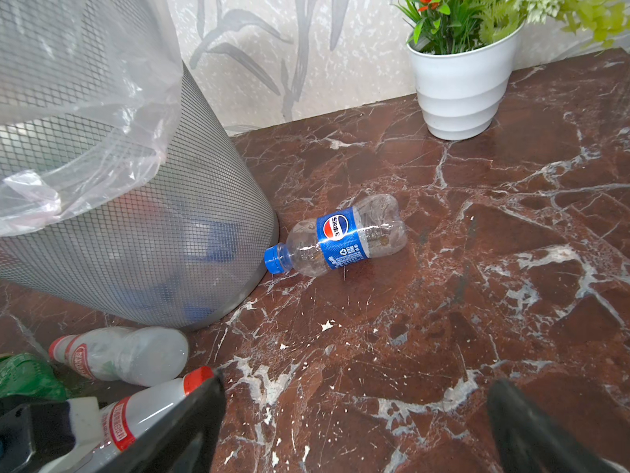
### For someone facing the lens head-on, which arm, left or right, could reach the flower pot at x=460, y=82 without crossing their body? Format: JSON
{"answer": "left"}

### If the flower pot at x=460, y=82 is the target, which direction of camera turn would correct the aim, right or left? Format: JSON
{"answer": "right"}

